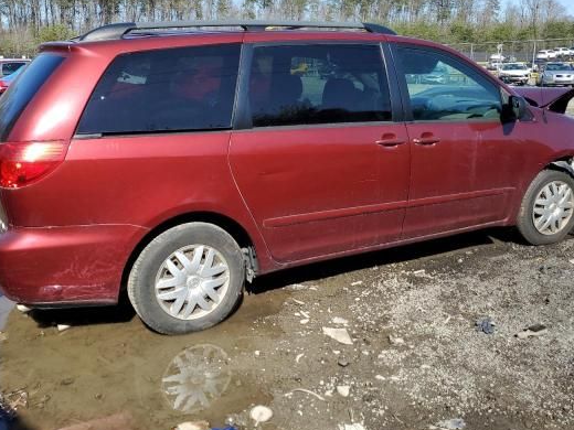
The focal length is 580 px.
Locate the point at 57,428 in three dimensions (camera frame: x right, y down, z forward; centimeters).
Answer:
(-110, 103, 278)

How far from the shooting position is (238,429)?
2.78m

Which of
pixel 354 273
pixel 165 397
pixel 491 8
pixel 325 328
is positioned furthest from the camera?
pixel 491 8

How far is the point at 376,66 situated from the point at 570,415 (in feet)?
8.04

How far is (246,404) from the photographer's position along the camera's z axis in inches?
117

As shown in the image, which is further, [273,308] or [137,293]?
[273,308]

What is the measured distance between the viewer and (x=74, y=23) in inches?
2505

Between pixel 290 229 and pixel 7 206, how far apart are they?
172 cm

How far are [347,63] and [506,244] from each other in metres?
2.46

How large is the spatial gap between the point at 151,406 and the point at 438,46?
3.25 m

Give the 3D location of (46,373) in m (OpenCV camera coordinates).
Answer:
(-1.36, 0.90, 3.26)

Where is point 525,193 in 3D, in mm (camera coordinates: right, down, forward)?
(2018, -184, 4912)

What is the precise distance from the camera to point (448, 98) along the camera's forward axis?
4.44 meters

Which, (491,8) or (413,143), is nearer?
(413,143)

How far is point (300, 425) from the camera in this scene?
2.81m

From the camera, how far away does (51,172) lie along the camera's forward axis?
3.06m

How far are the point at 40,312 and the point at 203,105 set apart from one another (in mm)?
1895

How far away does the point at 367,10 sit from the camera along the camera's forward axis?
74.6 metres

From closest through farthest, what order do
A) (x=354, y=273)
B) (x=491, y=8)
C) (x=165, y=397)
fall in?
(x=165, y=397)
(x=354, y=273)
(x=491, y=8)

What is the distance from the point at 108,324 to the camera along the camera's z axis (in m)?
3.82

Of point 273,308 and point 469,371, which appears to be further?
point 273,308

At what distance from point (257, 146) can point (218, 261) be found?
30.6 inches

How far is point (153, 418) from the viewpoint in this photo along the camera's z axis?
2.86 meters
